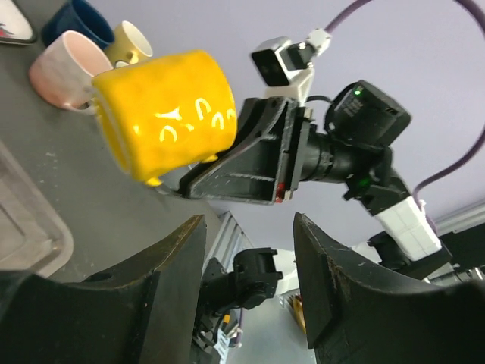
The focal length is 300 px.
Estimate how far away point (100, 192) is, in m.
0.457
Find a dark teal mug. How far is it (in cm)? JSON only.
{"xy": [78, 17], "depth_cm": 48.2}
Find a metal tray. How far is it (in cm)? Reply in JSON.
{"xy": [35, 239], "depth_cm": 33.6}
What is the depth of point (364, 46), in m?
0.644
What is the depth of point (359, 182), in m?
0.347
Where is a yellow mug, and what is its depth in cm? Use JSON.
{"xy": [165, 108], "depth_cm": 19.7}
